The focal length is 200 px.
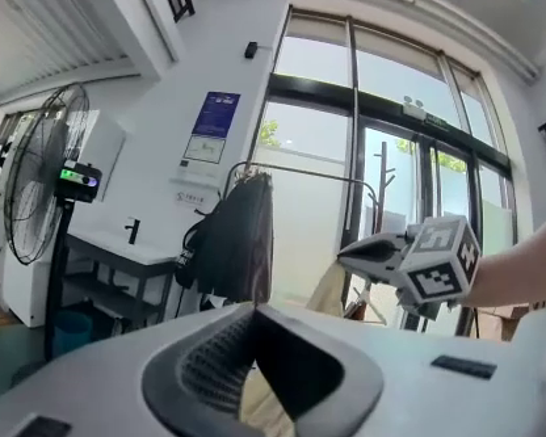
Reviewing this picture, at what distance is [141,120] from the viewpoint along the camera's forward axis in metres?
1.444

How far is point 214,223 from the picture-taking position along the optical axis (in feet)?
3.294

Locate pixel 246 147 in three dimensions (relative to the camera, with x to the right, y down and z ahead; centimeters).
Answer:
(-20.6, -55.5, 147.6)

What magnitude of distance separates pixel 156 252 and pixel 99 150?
98.6 cm

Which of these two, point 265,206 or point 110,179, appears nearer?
point 265,206

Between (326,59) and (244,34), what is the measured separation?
107.3cm

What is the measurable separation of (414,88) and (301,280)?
112.12 inches

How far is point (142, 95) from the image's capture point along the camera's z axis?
1492mm

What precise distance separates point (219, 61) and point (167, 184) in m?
1.332

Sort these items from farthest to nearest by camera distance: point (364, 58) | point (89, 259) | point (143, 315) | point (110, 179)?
point (364, 58), point (110, 179), point (89, 259), point (143, 315)

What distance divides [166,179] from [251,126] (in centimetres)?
80.5

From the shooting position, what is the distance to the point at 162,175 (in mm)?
1366

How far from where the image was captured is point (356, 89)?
1814 millimetres

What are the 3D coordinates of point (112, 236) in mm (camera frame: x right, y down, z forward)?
(-1150, 148, 1164)

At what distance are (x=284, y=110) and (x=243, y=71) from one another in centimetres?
57.3

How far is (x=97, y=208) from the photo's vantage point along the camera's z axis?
1.214m

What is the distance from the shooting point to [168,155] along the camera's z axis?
54.70 inches

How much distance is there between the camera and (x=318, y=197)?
5.735ft

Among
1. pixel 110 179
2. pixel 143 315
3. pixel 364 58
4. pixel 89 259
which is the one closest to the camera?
pixel 143 315

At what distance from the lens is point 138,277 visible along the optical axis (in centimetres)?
86.5

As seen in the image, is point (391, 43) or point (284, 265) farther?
point (391, 43)

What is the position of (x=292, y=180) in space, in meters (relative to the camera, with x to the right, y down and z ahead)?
(0.174, -0.343, 1.766)
